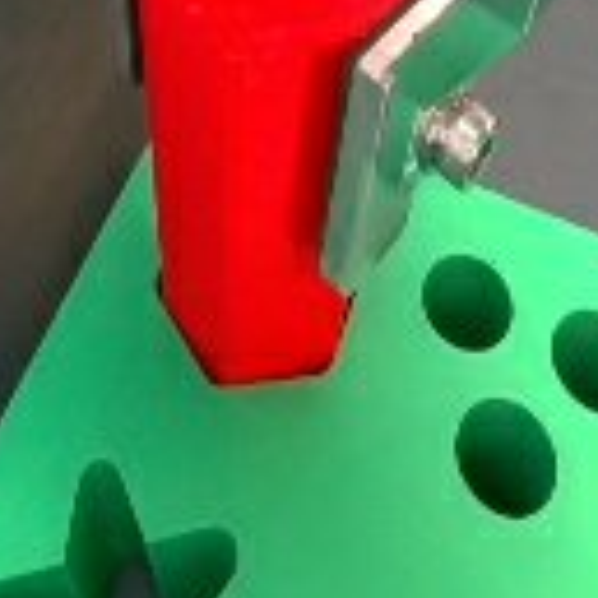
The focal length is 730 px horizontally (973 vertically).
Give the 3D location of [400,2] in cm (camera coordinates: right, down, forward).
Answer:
(1.5, -3.3, 11.1)

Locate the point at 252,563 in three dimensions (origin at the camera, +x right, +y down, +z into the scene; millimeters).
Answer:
(-9, 39, 145)

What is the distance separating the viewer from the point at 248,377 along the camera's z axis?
16.0 centimetres

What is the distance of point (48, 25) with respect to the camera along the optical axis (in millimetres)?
219

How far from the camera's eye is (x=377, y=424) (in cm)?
16.1

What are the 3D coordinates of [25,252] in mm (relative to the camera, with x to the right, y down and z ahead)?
(-82, -10, 210)

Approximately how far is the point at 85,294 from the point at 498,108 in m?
0.180

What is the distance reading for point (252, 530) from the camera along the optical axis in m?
0.148

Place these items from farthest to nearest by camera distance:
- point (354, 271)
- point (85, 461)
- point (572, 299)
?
point (572, 299) → point (85, 461) → point (354, 271)

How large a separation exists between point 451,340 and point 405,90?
0.112m

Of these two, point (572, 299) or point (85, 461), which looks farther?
point (572, 299)

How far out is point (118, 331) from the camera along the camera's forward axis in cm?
16.7

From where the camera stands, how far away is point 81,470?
0.494ft

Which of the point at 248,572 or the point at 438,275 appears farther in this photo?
the point at 438,275

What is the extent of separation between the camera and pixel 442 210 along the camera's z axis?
19.0 cm

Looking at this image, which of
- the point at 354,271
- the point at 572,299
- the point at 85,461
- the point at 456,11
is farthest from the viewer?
the point at 572,299

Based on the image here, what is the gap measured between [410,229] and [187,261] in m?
0.067

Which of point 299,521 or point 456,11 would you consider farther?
point 299,521

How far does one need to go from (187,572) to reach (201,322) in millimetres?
41

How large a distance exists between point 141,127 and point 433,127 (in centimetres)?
15.6

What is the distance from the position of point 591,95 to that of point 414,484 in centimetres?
18.4

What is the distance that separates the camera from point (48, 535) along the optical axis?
0.472 feet

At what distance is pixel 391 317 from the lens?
0.174 metres
